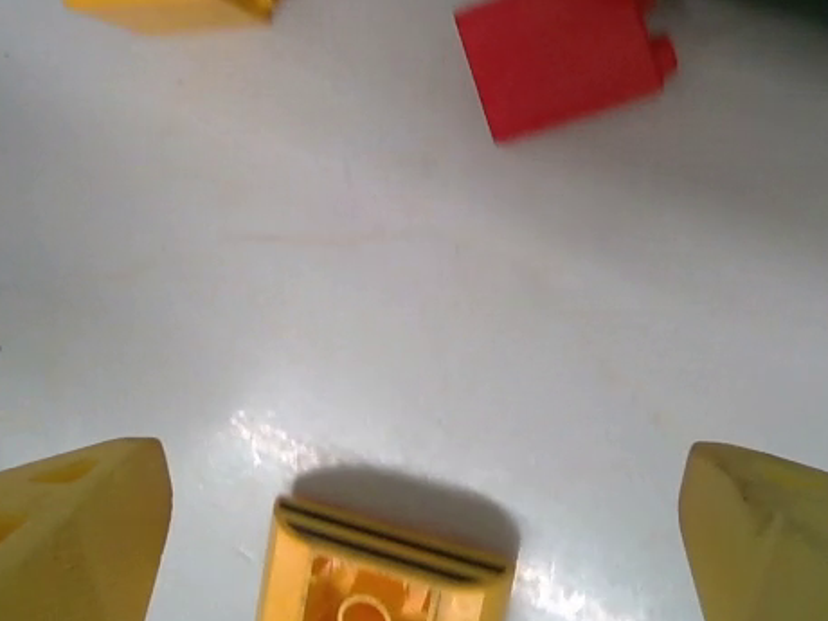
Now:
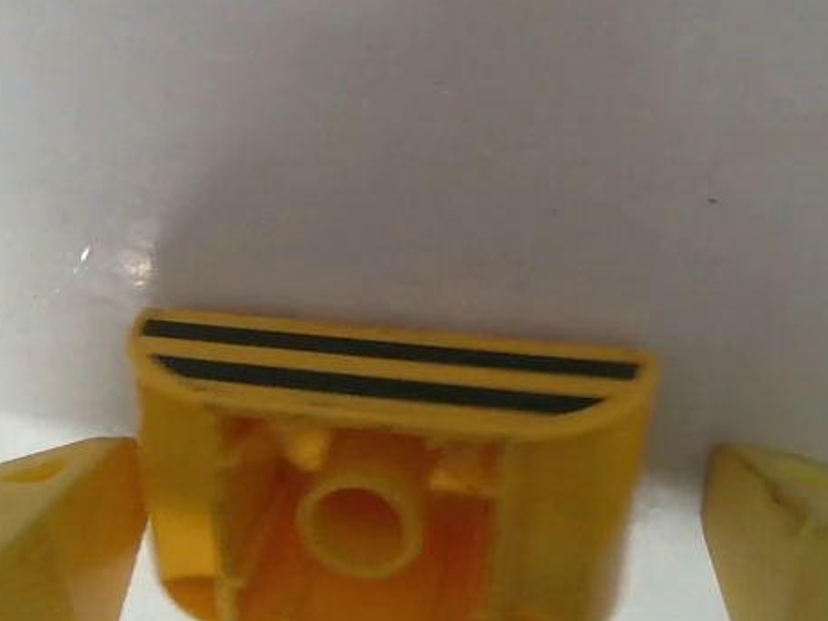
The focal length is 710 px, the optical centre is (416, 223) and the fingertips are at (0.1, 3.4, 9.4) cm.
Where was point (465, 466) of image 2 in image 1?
[417, 601]
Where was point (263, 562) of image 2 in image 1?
out of view
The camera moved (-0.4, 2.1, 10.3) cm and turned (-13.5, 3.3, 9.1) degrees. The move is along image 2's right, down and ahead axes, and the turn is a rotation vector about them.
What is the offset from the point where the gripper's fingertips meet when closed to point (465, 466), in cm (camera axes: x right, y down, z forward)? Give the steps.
In image 1: (417, 601)
Lens distortion: too large to triangulate
Estimated depth ~ 7.5 cm
Right of the camera = (x - centre x) * depth / focal length = (465 - 416) * 7.5 / 710 = 0.5 cm
Down from the camera = (y - centre y) * depth / focal length = (466 - 223) * 7.5 / 710 = 2.6 cm
From the fingertips = (right, down, depth) - fingertips = (0.5, 2.6, 7.5) - (0.1, 3.4, 9.4) = (0.4, -0.8, -1.9) cm
Between the fingers? maybe
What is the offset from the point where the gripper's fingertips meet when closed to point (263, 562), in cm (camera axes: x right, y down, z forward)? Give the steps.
In image 1: out of view, so can't triangulate
Estimated depth ~ 8.2 cm
Right of the camera = (x - centre x) * depth / focal length = (263 - 416) * 8.2 / 710 = -1.8 cm
Down from the camera = (y - centre y) * depth / focal length = (562 - 223) * 8.2 / 710 = 3.9 cm
From the fingertips = (right, down, depth) - fingertips = (-1.8, 3.9, 8.2) - (0.1, 3.4, 9.4) = (-1.9, 0.5, -1.2) cm
Between the fingers? yes
